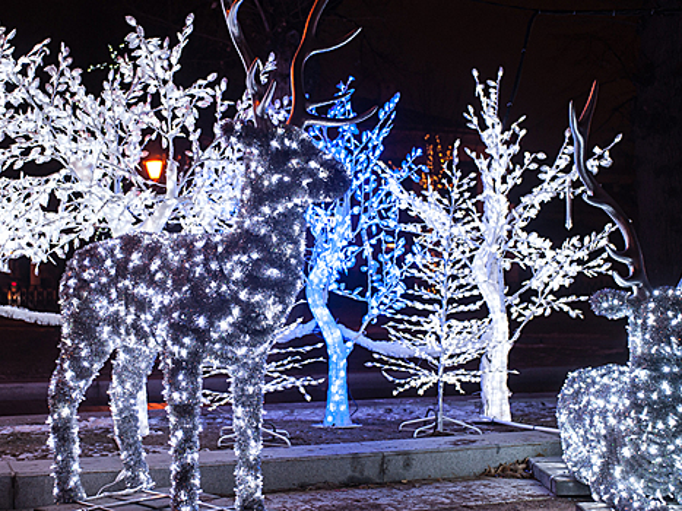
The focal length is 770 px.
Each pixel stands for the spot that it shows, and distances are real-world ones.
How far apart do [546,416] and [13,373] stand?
932 cm

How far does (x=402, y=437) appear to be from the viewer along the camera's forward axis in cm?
786

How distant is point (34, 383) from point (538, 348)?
1182cm

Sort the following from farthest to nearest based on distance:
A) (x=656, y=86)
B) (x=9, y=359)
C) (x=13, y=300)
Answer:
(x=13, y=300)
(x=9, y=359)
(x=656, y=86)

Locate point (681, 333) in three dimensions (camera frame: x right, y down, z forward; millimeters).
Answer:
(2265, 521, 5278)

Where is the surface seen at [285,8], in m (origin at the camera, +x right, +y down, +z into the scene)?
(-0.73, -3.26, 10.15)

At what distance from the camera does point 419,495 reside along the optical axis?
20.5 ft

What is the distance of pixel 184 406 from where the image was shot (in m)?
4.68

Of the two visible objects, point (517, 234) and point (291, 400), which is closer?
point (517, 234)

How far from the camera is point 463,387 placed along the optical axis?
45.4 feet

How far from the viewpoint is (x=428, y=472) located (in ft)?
22.4

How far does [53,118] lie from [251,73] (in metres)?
3.63

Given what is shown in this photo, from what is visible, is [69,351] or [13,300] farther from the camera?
[13,300]

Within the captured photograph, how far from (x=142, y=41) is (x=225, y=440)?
13.7 feet

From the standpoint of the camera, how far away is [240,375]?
190 inches

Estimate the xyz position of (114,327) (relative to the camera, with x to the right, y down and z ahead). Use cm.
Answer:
(-159, 51, 534)

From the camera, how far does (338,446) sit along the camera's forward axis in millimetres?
6939

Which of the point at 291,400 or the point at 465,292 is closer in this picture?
the point at 465,292

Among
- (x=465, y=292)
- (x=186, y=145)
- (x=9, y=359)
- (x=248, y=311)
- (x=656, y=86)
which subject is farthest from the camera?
(x=186, y=145)

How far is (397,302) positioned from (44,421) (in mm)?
4097

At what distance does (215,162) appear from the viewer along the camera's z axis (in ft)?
26.4

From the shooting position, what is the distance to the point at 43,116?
779cm

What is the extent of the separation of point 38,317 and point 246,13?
6.24 meters
